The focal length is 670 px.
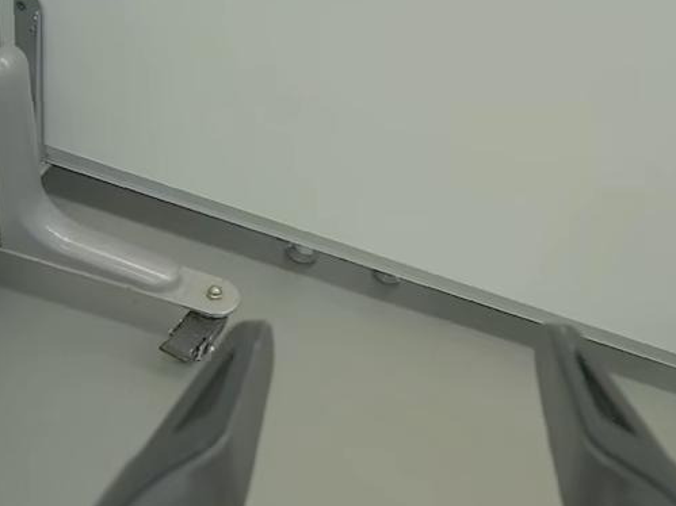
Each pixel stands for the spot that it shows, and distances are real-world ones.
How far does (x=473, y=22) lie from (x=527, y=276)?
279 mm

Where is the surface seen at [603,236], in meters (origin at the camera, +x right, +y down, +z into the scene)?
(0.270, -0.018, 0.655)

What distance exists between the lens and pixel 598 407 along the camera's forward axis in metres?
0.084

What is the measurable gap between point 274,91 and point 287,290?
234 millimetres

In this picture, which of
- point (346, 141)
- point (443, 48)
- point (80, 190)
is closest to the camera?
point (443, 48)

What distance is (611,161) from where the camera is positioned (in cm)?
60.2

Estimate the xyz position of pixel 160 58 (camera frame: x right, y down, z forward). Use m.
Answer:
(-0.153, -0.169, 0.601)

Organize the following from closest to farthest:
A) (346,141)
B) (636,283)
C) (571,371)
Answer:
(571,371) → (346,141) → (636,283)

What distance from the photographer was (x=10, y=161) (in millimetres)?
525

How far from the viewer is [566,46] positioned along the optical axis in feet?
1.788

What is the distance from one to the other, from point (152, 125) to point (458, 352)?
407mm

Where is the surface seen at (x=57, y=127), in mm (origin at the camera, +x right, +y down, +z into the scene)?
(-267, -119, 660)

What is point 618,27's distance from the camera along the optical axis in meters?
0.530

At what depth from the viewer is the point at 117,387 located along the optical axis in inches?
23.52

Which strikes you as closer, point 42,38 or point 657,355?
point 42,38

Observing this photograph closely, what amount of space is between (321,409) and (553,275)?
0.284 metres

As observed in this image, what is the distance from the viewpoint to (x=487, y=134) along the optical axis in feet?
1.982

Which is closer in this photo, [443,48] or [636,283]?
[443,48]

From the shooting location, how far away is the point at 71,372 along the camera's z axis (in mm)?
595

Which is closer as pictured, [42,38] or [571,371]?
[571,371]

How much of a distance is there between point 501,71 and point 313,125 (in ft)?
0.572

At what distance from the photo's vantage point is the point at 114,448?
554 mm

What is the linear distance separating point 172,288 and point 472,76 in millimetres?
323
